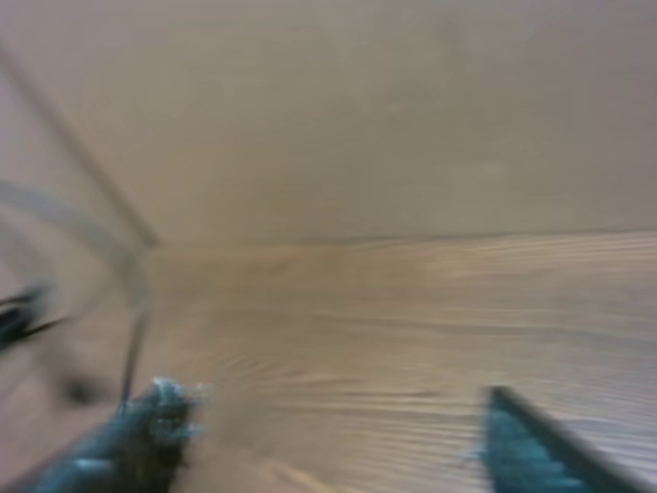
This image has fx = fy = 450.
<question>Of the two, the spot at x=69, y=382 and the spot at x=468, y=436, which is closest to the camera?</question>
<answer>spot at x=468, y=436</answer>
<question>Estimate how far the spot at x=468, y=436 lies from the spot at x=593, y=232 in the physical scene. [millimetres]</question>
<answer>312</answer>
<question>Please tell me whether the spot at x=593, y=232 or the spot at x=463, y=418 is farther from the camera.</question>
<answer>spot at x=593, y=232</answer>
